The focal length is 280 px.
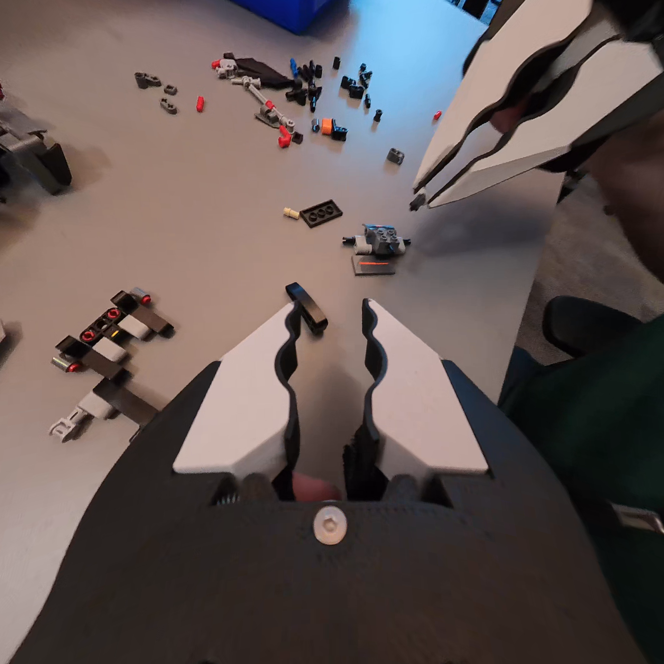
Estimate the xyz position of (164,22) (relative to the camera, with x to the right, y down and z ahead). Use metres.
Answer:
(-0.163, -0.300, 0.271)

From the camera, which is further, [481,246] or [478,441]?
[481,246]

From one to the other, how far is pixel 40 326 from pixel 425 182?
223 millimetres

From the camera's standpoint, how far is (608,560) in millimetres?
133

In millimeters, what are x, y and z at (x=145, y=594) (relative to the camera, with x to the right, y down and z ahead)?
(-28, 39, 42)

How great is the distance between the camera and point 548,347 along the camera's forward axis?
119.1cm

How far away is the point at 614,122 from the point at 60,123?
1.111 ft

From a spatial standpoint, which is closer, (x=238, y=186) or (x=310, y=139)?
(x=238, y=186)

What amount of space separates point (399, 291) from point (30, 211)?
0.812 ft

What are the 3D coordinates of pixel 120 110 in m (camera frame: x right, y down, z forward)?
(-0.166, -0.174, 0.219)

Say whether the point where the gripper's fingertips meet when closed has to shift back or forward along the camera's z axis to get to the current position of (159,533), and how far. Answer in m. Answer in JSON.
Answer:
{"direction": "back", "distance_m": 0.100}

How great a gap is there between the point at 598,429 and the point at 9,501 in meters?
0.310

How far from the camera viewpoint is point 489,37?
0.127 metres

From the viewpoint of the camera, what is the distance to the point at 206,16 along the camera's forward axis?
28.9 cm

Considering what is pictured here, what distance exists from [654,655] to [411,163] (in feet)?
1.106

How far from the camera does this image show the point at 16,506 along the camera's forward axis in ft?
0.407

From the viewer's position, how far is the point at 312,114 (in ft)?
0.879

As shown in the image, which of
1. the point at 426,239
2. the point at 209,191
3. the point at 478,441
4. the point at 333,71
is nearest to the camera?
the point at 478,441

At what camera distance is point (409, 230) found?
0.238m

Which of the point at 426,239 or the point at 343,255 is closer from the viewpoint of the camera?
the point at 343,255

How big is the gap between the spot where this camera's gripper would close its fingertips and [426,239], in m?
0.135

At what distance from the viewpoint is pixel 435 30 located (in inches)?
15.40

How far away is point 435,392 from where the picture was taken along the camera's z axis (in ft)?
0.265

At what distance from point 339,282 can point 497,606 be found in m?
0.181

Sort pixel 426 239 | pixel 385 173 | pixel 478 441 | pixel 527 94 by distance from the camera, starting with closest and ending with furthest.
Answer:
pixel 478 441, pixel 527 94, pixel 426 239, pixel 385 173

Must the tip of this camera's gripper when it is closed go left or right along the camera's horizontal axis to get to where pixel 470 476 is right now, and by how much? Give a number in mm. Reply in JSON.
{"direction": "right", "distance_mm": 30}

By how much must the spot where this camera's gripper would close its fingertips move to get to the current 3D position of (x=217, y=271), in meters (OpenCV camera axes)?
(-0.077, -0.025, 0.035)
